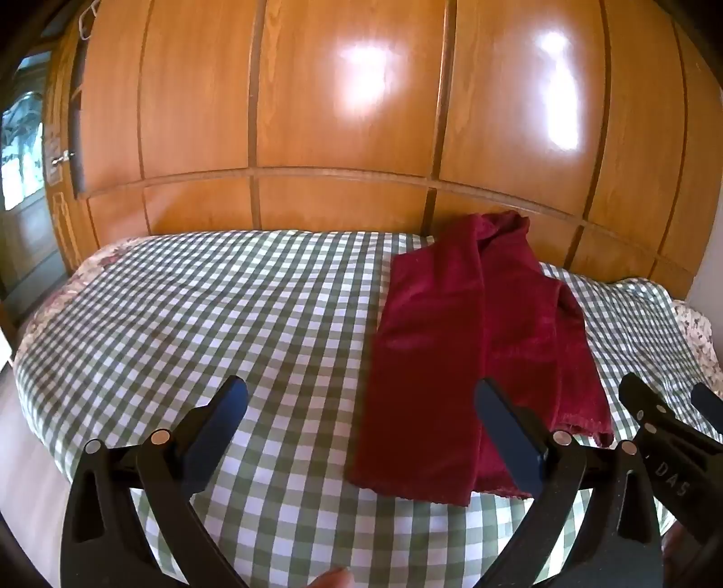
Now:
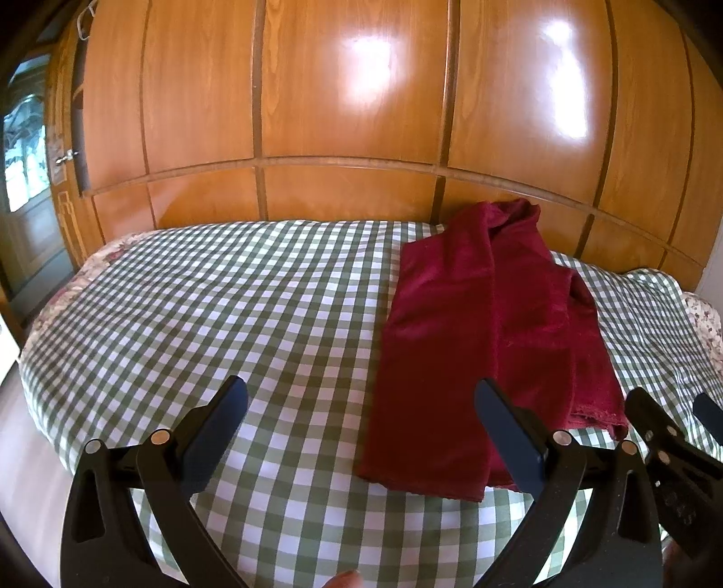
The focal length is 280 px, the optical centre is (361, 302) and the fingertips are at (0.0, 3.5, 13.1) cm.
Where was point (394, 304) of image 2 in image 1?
[384, 315]
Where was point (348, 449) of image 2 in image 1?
[339, 456]
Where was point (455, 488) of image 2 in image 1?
[443, 493]
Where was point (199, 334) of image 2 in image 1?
[193, 342]
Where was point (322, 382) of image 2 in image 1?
[314, 391]
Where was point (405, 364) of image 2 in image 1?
[394, 375]
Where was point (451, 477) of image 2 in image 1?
[439, 484]
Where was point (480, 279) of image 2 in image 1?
[469, 291]
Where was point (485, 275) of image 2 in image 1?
[474, 287]
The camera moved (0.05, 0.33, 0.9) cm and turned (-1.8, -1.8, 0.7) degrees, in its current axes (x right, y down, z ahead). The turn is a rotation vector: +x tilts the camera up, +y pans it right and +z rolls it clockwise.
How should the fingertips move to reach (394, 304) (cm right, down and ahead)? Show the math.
Same point in image 1: (384, 315)
Lens distortion: small
With the camera's turn undone = (384, 315) rotated by (1.8, 1.8, -0.7) degrees = (393, 306)
Parallax in y = 306 - 304 = 2 px, too small to triangulate
Depth ≈ 33.1 cm
Right of the camera = (x - centre x) · depth / focal length = (394 - 361) · 33.1 / 280 = 3.9 cm
Down from the camera = (y - centre y) · depth / focal length = (304 - 302) · 33.1 / 280 = 0.2 cm
Offset = (right, down, depth) - fingertips = (3.9, 0.2, 33.1) - (0.0, 3.5, 13.1) = (3.9, -3.3, 20.0) cm
Between the fingers? no
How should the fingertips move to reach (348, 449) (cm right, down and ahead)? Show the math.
Same point in image 1: (339, 456)
Lens distortion: too large to triangulate
Depth ≈ 20.5 cm
Right of the camera ≈ -1.1 cm
Down from the camera ≈ 12.0 cm
Offset = (right, down, depth) - fingertips = (-1.1, 12.0, 20.5) - (0.0, 3.5, 13.1) = (-1.1, 8.5, 7.4) cm
Between the fingers? no
